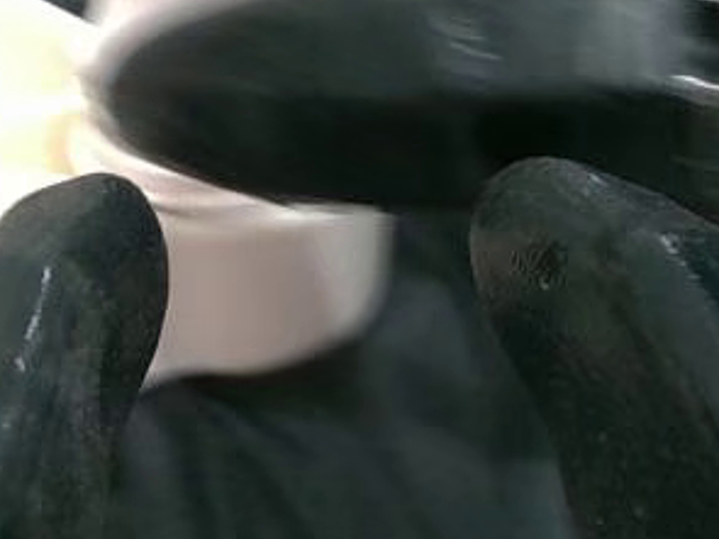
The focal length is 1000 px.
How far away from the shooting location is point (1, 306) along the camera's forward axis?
0.07 metres

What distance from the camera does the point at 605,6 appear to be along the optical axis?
100 millimetres

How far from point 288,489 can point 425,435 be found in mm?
24

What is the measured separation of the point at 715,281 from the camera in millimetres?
72

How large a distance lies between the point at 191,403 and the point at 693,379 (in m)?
0.11

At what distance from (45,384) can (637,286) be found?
0.137 feet

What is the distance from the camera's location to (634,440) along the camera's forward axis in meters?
0.07

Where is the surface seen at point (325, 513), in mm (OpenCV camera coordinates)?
(-6, 37, 157)

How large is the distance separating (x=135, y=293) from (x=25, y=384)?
0.081 feet

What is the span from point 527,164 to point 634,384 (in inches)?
1.05

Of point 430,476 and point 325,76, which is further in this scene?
point 430,476

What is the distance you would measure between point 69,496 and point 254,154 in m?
0.05

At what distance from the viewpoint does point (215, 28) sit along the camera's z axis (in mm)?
107

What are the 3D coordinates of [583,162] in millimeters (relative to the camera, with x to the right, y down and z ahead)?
(22, -11, 99)

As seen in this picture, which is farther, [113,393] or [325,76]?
[325,76]

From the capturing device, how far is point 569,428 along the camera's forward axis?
0.09m

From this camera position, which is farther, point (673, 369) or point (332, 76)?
point (332, 76)

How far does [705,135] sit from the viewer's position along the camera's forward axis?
0.326 ft

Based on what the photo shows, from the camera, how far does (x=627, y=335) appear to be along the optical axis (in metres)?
0.07

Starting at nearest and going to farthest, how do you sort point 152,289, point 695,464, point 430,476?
point 695,464, point 152,289, point 430,476

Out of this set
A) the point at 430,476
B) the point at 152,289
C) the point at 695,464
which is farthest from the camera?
the point at 430,476

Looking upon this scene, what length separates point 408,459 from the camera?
6.43 inches

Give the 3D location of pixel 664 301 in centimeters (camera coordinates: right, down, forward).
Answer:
(2.1, 0.2, 7.1)
